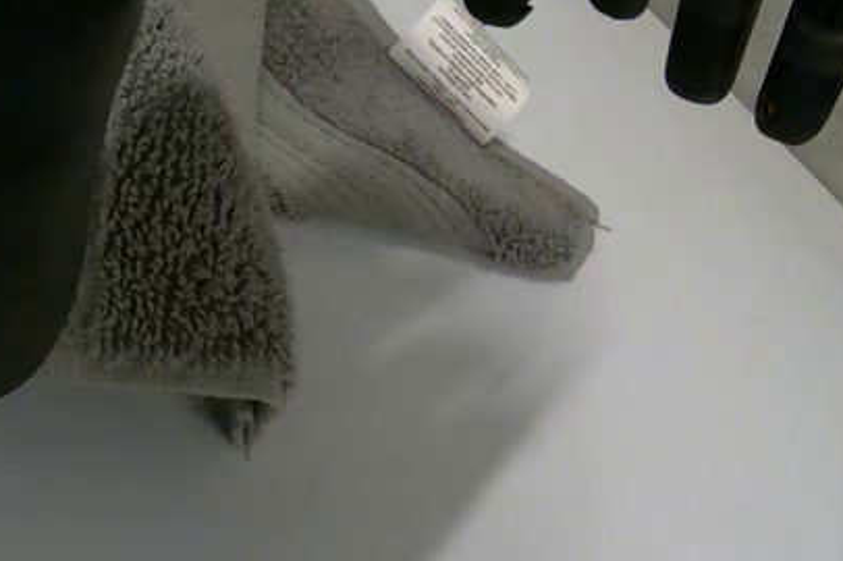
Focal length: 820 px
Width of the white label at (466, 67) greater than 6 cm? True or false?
False.
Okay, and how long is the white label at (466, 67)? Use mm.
47 mm.
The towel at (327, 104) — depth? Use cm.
25.2 cm.
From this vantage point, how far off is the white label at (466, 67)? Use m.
0.286 m.
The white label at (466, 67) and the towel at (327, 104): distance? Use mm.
58 mm.
